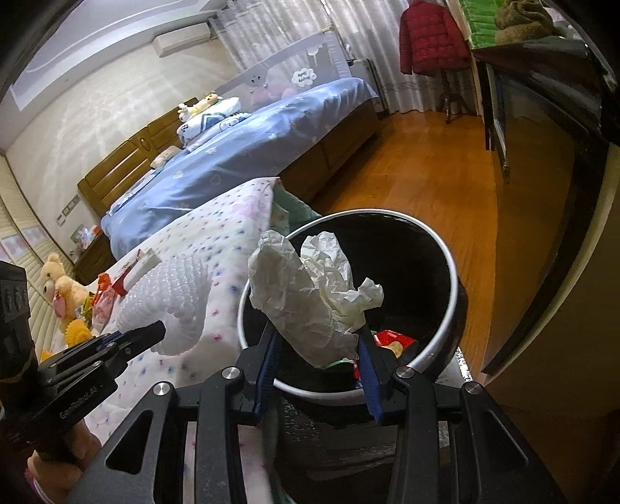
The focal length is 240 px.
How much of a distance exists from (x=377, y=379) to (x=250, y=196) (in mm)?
349

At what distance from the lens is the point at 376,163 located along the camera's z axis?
130.1cm

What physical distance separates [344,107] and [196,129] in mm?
1130

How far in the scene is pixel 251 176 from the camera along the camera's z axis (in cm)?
80.6

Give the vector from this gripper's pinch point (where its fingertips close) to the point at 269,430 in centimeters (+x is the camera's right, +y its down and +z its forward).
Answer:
(-3.9, 9.8, 3.1)

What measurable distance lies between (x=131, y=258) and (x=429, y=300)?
1.616ft

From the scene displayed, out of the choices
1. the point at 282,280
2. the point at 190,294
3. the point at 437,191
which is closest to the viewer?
the point at 282,280

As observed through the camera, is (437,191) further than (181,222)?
Yes

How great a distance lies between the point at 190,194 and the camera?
25.56 inches

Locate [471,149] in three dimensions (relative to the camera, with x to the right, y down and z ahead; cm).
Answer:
(94.8, -71.0, 109.8)

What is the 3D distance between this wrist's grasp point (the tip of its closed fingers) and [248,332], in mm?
104

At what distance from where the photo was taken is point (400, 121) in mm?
1742

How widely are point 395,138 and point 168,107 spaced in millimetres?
2503

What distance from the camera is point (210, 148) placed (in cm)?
73.5

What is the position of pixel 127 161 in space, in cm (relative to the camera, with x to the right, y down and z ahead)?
(-194.6, -108.9, 173.4)

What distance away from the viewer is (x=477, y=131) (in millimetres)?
1245

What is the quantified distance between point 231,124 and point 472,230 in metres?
1.761

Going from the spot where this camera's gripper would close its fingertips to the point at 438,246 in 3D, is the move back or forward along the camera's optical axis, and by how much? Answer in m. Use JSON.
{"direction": "forward", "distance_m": 0.060}

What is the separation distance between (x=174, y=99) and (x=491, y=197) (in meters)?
3.168

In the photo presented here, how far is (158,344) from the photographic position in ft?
0.452

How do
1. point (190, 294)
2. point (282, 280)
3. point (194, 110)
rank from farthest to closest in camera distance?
point (194, 110)
point (190, 294)
point (282, 280)

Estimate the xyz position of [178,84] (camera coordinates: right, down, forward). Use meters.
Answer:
(-1.646, -2.201, 1.895)

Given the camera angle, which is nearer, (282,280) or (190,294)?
(282,280)

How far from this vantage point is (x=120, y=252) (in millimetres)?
574

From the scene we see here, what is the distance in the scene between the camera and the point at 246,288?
0.791ft

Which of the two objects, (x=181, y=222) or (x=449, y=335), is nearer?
(x=449, y=335)

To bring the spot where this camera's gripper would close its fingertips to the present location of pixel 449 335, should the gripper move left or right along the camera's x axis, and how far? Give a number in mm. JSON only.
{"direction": "right", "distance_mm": 94}
